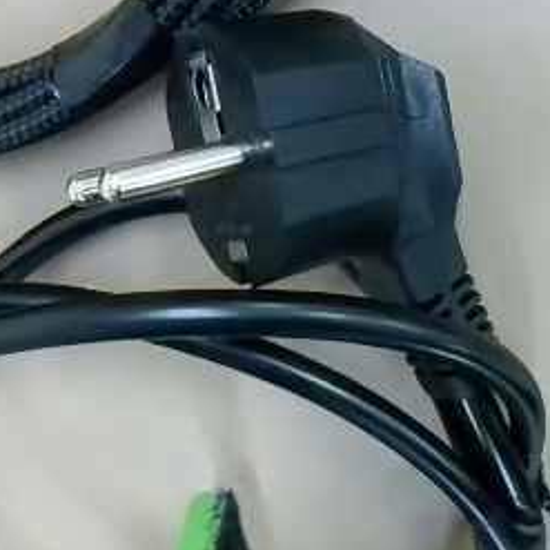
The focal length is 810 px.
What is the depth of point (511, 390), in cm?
12.7
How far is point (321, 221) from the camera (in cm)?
10.7
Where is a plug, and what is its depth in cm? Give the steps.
Position in the image: (312, 159)
Opposite edges: (273, 280), (325, 11)
Size in pixels = sqrt((325 - 273)^2 + (280 - 11)^2) = 274 px
Real size: about 3.8 cm
Distance from the camera = focal length * real size / size in pixels = 810 * 3.8 / 274 = 11.2 cm
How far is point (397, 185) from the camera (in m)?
0.11
